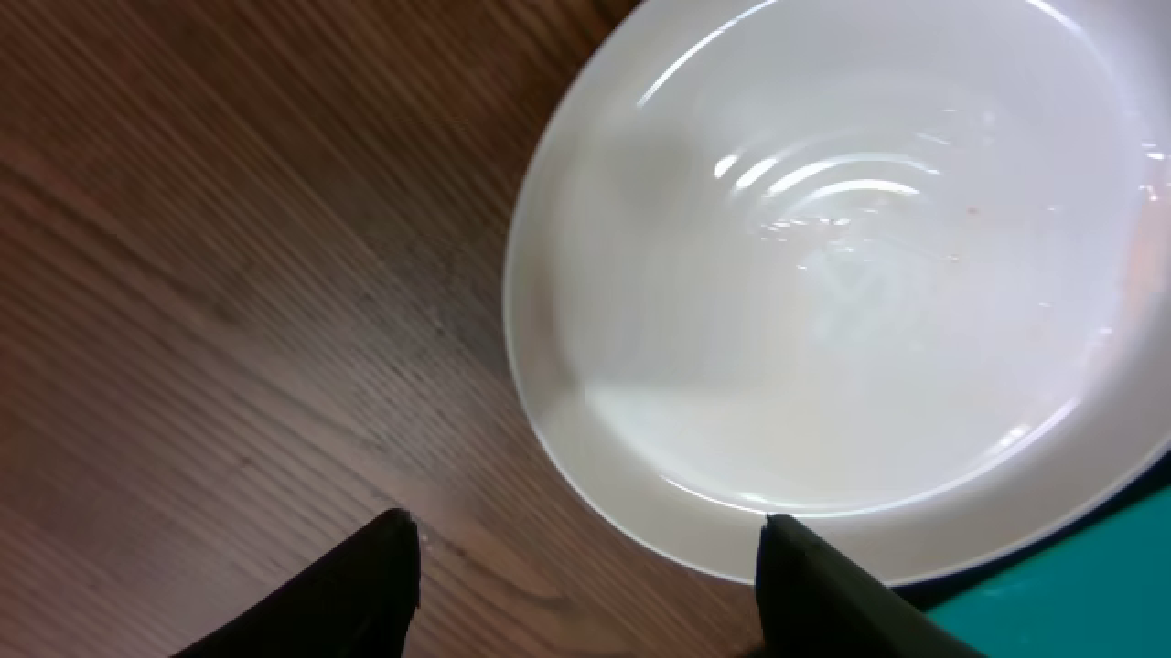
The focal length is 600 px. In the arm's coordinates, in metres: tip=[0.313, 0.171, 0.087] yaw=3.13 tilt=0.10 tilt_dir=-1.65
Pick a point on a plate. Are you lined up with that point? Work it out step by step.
Plate: at (842, 275)
Where the gripper would land: (582, 341)
Gap right in the image ≈ 0.074 m
Gap up in the image ≈ 0.022 m
Image right, in the arm's axes = (cos(yaw), sin(yaw)) = (cos(3.13), sin(3.13)) = (-1.000, 0.012)
Image up, in the arm's axes = (-sin(yaw), cos(yaw)) = (-0.012, -1.000)
Move = gap right × image right + gap up × image up = 0.074 × (-1.000, 0.012) + 0.022 × (-0.012, -1.000) = (-0.074, -0.021) m
Goal = tip + move = (0.313, 0.171) + (-0.074, -0.021) = (0.239, 0.150) m
Length of the move = √((-0.074)² + (-0.021)²) = 0.077 m
Lined up (within 0.02 m)? 0.077 ≥ 0.02, so no
